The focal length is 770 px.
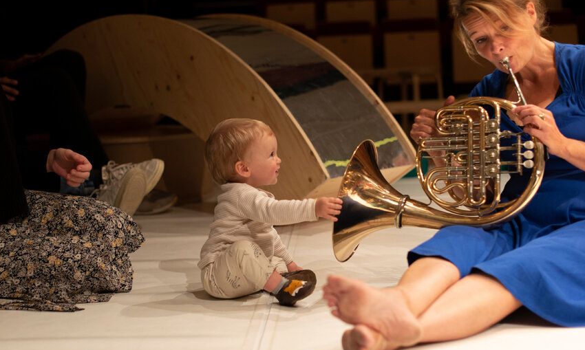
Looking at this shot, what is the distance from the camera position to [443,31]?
6.46 metres

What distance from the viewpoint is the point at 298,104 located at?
10.2 ft

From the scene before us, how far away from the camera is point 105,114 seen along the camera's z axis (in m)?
4.22

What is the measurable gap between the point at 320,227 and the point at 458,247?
1411mm

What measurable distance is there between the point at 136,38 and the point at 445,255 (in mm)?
2251

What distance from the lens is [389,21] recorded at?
6330 millimetres

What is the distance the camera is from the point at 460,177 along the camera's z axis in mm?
1911

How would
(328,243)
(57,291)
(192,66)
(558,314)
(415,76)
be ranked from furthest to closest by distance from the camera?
(415,76) → (192,66) → (328,243) → (57,291) → (558,314)

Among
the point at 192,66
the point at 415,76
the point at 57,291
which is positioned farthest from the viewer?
the point at 415,76

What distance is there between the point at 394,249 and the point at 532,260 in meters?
1.02

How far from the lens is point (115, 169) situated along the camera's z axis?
2952 mm

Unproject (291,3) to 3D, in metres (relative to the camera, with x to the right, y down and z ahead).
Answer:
(-0.01, -1.53, 6.92)

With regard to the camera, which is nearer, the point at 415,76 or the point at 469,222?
the point at 469,222

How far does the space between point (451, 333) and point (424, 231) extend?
4.47 feet

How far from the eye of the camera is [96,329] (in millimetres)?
1851

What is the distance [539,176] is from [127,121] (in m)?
2.95

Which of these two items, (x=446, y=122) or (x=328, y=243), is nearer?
(x=446, y=122)

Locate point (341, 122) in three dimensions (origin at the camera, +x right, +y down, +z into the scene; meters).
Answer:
(0.20, -0.22, 3.19)

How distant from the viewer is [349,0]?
695cm

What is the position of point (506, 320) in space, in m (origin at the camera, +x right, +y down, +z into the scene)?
(0.48, 0.33, 1.76)

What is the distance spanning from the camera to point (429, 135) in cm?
203

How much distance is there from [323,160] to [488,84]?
0.94m

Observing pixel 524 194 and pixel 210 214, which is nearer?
pixel 524 194
